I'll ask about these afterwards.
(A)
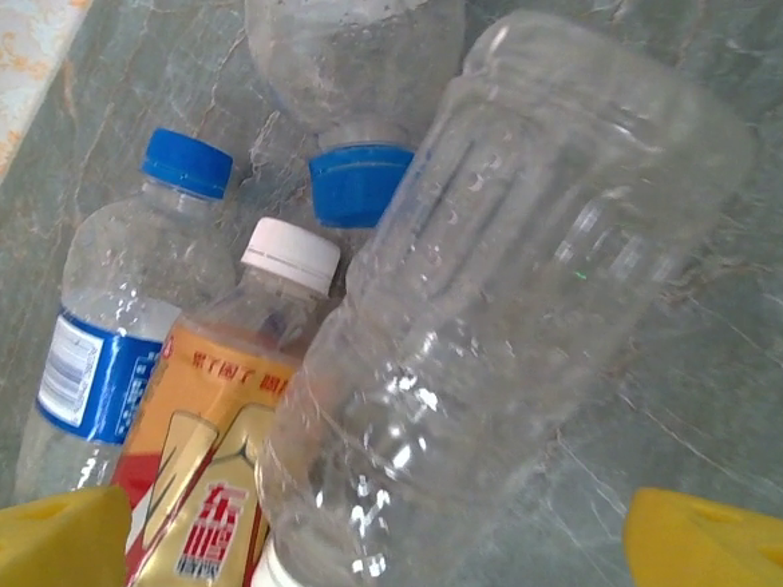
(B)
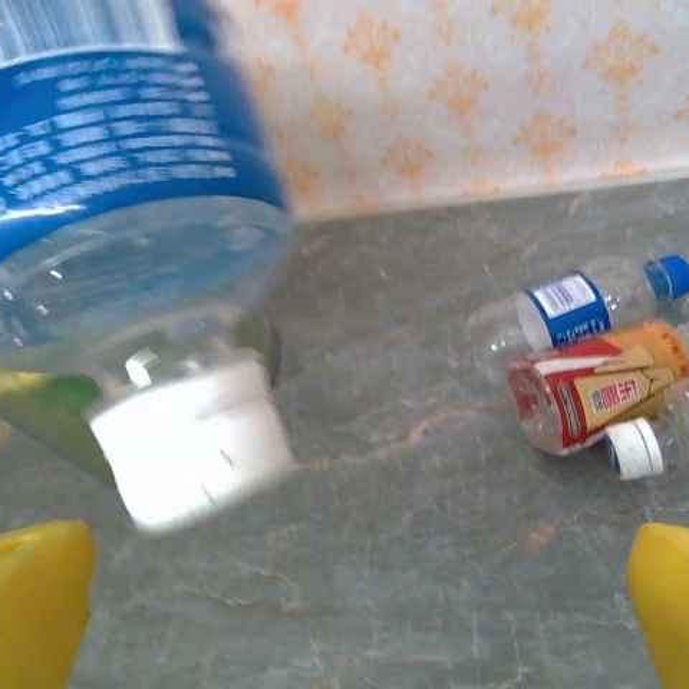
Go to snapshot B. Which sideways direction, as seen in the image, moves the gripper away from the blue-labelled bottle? Right
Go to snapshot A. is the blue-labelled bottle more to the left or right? Left
